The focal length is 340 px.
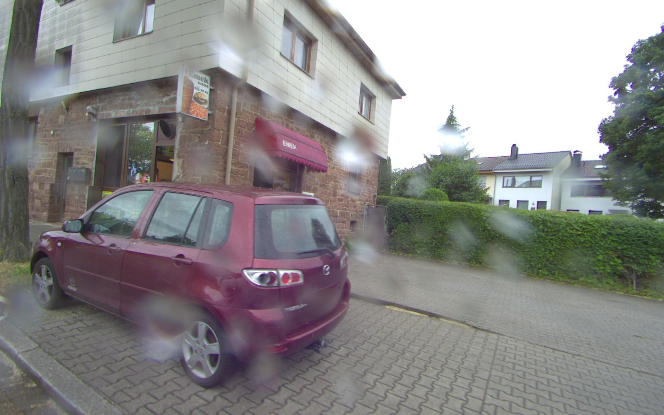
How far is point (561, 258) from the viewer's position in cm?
1053

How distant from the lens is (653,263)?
9464 mm

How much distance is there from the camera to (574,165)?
4051 cm

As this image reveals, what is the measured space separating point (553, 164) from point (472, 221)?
31.3 metres

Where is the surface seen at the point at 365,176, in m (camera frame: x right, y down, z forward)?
(1.33, -1.61, 14.01)

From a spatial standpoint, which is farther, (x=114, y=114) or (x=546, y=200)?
(x=546, y=200)

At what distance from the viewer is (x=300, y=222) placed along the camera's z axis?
11.6ft

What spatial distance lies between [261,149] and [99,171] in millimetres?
4885

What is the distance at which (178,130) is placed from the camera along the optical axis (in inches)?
301

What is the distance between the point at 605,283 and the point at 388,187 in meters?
29.8

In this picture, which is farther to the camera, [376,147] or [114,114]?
[376,147]

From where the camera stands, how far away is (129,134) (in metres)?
8.89

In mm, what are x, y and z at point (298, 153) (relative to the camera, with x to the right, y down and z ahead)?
(-867, -1511, 8454)

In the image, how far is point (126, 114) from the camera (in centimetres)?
866

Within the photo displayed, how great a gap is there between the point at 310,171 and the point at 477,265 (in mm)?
6422

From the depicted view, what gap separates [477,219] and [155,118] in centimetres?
1010

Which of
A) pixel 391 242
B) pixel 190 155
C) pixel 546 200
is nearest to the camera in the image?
pixel 190 155

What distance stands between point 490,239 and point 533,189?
31.1 m

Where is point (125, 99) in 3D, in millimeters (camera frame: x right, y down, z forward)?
(-5306, -2886, 8689)

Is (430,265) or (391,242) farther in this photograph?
(391,242)

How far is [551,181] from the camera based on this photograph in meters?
36.2

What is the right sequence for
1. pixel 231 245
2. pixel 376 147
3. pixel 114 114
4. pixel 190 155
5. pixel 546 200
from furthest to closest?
pixel 546 200
pixel 376 147
pixel 114 114
pixel 190 155
pixel 231 245

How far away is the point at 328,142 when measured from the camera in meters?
11.2
